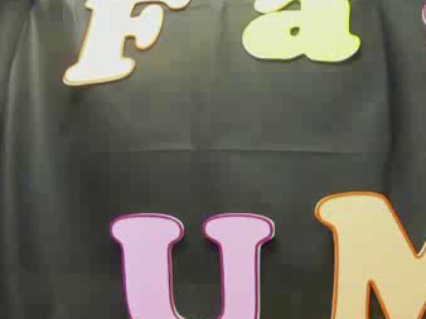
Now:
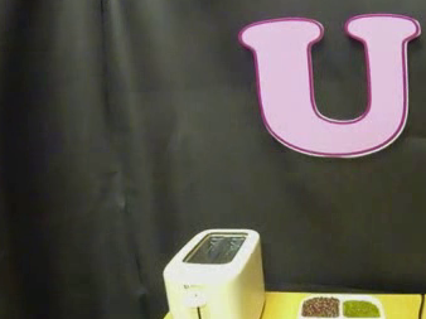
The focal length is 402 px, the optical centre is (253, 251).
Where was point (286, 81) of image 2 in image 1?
[149, 280]
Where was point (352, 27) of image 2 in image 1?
[209, 228]
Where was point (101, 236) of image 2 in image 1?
out of view
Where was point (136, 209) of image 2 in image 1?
out of view
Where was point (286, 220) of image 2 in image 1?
out of view
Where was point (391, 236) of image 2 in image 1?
out of view
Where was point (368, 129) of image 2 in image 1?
out of view
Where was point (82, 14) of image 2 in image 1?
out of view
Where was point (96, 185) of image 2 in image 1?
out of view
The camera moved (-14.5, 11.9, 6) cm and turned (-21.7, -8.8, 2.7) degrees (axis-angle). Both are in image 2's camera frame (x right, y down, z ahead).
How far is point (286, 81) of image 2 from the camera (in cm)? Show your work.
Same point in image 1: (149, 280)
Lens distortion: too large to triangulate
Estimated depth ~ 63.2 cm
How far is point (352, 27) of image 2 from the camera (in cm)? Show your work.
Same point in image 1: (209, 228)
Lens distortion: too large to triangulate
Estimated depth ~ 55.7 cm
